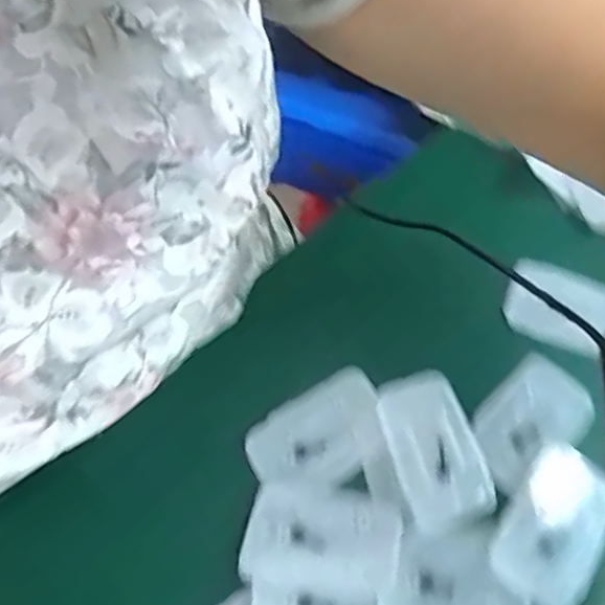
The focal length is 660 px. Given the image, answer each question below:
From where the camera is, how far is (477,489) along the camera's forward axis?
0.323m

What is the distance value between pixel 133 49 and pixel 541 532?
276mm

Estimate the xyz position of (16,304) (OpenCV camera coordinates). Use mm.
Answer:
(-82, 0, 211)

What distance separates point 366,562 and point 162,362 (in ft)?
0.455

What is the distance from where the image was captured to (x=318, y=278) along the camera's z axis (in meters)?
0.467

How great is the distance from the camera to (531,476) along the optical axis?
32.6cm

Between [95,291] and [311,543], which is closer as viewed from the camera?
[95,291]

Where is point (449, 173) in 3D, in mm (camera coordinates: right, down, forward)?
(103, -90, 443)

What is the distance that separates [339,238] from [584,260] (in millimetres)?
165

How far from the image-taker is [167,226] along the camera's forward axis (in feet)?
0.676

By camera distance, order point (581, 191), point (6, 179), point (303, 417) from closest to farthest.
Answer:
point (6, 179), point (303, 417), point (581, 191)

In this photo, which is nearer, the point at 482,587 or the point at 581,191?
the point at 482,587

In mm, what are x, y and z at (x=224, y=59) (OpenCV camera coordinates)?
(-19, -63, 171)

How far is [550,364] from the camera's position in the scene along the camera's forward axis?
35.3cm

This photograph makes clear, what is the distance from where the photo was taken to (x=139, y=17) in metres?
0.159

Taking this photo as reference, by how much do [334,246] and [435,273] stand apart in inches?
2.93

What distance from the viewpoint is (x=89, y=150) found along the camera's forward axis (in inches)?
7.27

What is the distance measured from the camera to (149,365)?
0.243 meters

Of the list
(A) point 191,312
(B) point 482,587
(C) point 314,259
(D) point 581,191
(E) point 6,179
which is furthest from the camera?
(C) point 314,259

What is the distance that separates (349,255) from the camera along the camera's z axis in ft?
1.500

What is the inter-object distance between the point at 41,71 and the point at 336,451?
224 mm

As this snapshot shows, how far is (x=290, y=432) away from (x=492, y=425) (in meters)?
0.104
